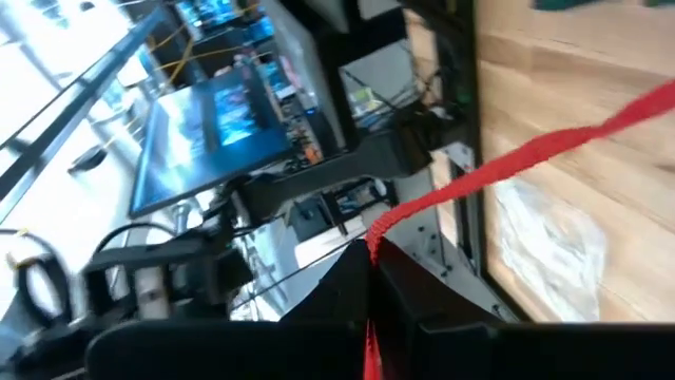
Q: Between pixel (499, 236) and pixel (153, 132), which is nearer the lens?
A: pixel (499, 236)
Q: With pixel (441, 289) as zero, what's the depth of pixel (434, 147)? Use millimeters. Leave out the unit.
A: 432
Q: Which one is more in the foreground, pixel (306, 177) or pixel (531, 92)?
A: pixel (531, 92)
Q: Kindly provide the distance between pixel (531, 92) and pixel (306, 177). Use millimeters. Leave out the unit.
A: 325
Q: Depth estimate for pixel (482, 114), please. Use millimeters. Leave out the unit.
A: 485
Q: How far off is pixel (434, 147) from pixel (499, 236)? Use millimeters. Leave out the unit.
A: 223
